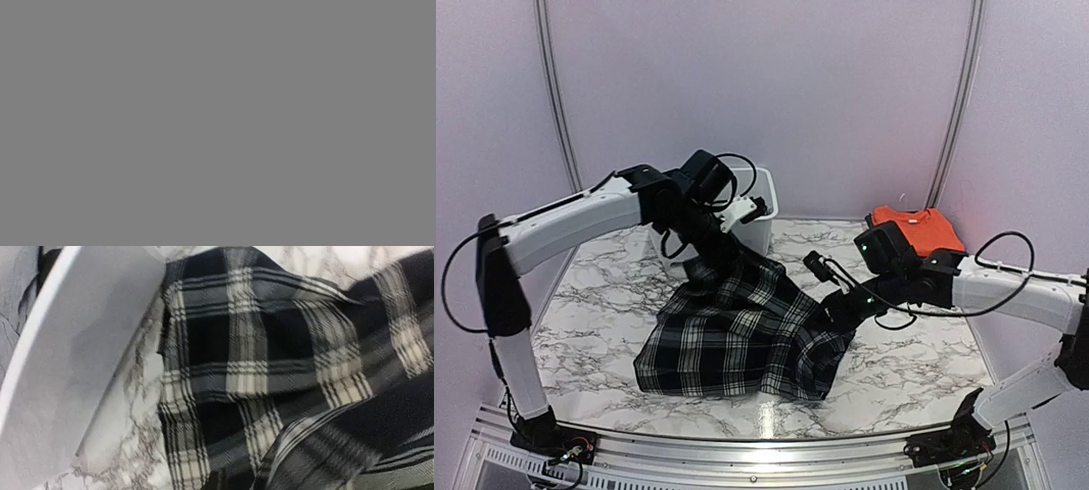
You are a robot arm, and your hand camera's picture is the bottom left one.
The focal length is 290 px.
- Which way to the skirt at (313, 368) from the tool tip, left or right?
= right
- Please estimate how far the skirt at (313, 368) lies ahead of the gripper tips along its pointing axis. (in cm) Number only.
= 15.2
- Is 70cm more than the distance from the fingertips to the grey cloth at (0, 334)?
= yep
